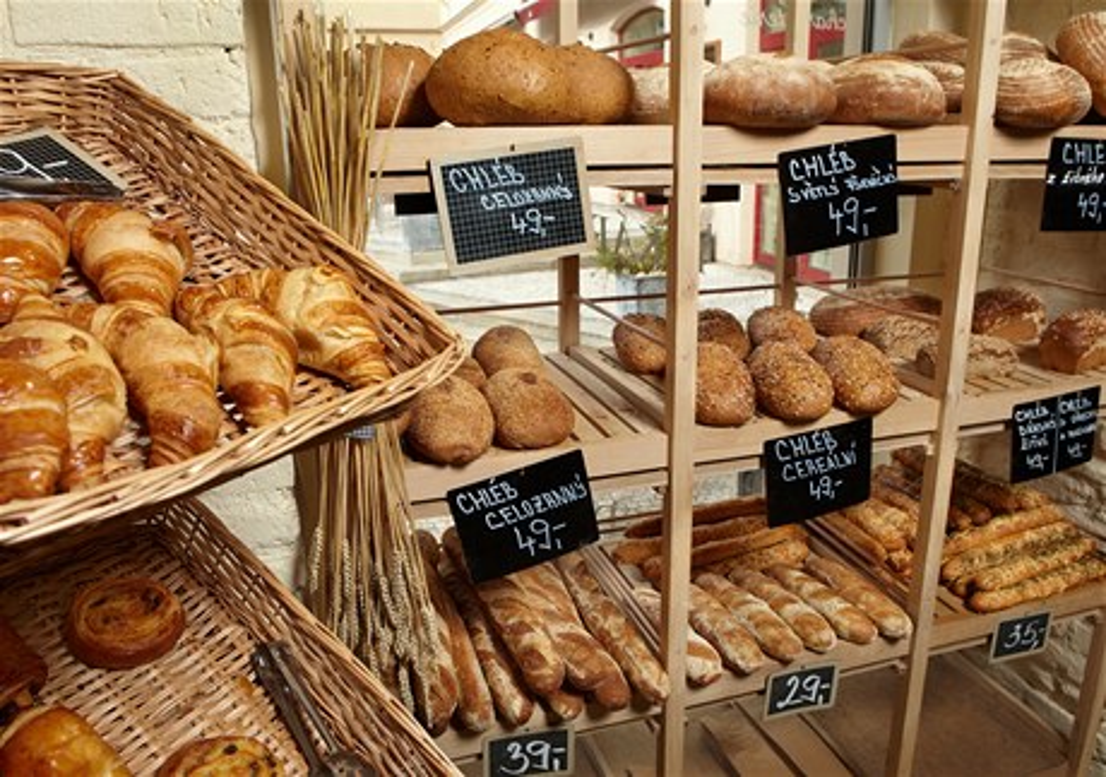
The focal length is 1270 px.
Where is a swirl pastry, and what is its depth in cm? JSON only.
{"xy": [123, 621], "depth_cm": 133.1}
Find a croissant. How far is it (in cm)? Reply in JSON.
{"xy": [320, 318], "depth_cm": 120.7}
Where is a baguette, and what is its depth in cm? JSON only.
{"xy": [489, 648], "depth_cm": 193.6}
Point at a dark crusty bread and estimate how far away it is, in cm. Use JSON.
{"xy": [789, 383], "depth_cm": 189.1}
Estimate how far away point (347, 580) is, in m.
1.592
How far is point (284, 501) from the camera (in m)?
1.764
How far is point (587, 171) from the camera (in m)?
1.674
